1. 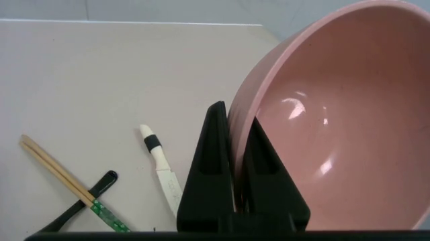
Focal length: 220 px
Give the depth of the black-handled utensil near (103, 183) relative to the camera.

That's 31.8 cm.

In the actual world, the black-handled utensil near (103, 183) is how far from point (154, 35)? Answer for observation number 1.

Just about 47.4 cm.

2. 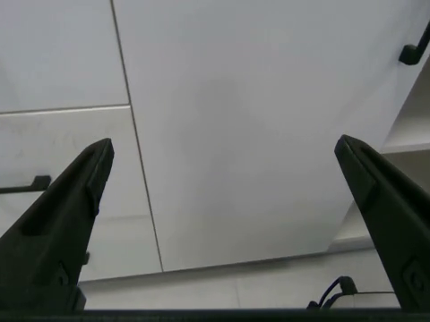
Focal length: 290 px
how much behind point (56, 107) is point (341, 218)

That's about 26.3 cm.

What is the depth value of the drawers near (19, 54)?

It's about 30.9 cm away.

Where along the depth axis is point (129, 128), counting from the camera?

I'd estimate 39.1 cm.

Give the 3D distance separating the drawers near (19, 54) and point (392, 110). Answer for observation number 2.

About 50.2 cm.

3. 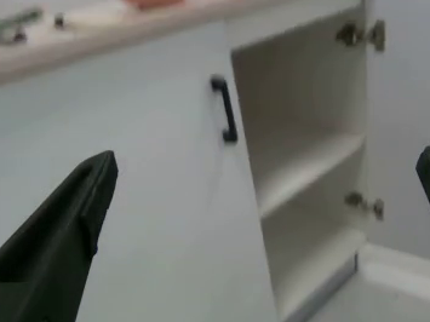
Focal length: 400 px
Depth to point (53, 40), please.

I'd estimate 43.0 cm.

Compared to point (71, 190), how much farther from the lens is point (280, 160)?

My estimate is 77.8 cm.

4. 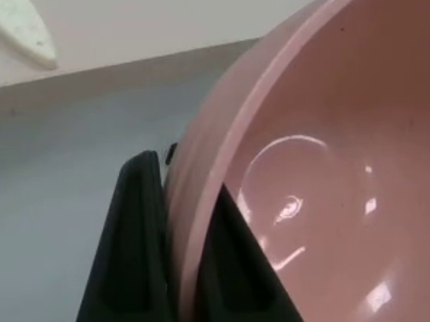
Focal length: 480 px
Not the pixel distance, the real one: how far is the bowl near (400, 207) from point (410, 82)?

Somewhere around 4.6 cm.

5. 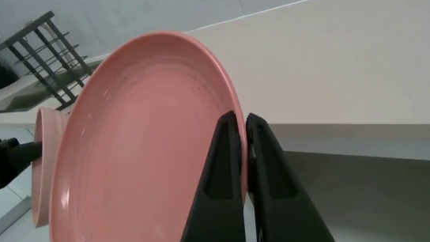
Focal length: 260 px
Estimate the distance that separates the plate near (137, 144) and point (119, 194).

Approximately 3.6 cm.

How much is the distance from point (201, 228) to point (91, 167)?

~14.6 cm

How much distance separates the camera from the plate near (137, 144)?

Somewhere near 17.1 cm.

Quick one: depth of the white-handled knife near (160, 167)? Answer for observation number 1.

The white-handled knife near (160, 167) sits about 35.6 cm away.

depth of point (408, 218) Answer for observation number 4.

About 17.8 cm.

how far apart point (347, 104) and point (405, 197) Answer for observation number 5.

Approximately 39.5 cm.

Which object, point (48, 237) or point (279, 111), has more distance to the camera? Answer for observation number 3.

Looks like point (279, 111).

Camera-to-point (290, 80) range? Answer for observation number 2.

38.5 cm, roughly.

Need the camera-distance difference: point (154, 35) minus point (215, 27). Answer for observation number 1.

Just about -14.3 cm.

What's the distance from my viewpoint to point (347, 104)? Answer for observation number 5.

Roughly 25.8 cm.

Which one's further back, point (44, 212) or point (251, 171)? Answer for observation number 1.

Point (44, 212) is farther.

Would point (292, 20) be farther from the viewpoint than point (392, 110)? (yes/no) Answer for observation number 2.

no

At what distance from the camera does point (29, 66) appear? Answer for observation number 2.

31.9 cm from the camera.

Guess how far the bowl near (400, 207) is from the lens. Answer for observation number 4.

Close to 17.8 cm.

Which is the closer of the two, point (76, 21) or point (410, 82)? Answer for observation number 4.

Point (410, 82), it seems.

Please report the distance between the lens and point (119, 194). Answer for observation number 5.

17.2 cm from the camera.

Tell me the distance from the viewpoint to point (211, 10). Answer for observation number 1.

It's about 73.9 cm away.

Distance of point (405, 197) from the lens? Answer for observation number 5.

That's 50.4 cm.

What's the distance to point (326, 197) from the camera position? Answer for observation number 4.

Around 17.4 cm.

